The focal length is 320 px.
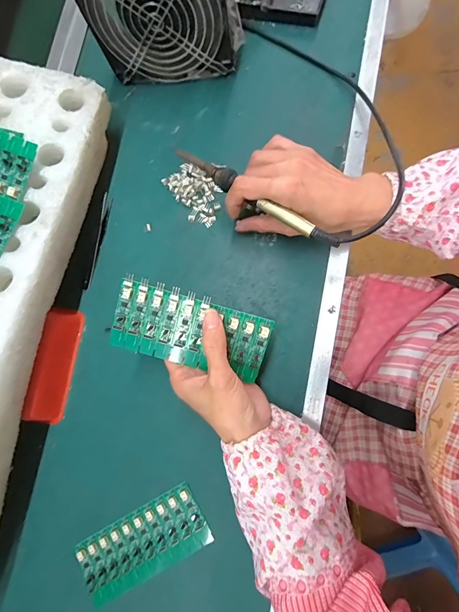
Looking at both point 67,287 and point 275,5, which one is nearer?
point 67,287

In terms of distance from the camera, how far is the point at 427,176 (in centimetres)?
30.7

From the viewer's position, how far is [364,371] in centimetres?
45.1

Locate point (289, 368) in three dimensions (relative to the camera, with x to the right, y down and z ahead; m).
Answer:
(0.064, 0.067, 0.334)

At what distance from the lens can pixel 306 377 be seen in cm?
32.8

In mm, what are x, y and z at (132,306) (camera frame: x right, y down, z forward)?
(-86, 1, 289)

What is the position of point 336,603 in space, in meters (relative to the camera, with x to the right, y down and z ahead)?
(0.084, 0.232, 0.236)

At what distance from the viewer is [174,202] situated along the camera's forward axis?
15.29 inches

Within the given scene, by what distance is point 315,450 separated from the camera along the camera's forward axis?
0.907 feet

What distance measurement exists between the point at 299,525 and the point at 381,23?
1.784 ft

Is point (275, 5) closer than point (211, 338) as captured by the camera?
No

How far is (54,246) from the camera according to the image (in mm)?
320

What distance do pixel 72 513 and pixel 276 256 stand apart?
38.8 centimetres

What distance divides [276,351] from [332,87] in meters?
0.320

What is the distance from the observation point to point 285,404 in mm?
329

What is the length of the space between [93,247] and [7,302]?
12.7cm

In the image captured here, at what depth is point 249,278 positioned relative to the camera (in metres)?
0.361

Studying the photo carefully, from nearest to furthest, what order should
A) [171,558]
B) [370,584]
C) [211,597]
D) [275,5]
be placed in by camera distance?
[370,584] → [171,558] → [211,597] → [275,5]

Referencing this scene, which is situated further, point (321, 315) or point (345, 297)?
point (345, 297)

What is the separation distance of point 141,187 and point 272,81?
0.208 m

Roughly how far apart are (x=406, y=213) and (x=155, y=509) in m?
0.379

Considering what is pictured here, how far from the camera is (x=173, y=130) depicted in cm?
41.2

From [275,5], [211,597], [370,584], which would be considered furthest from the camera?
[275,5]
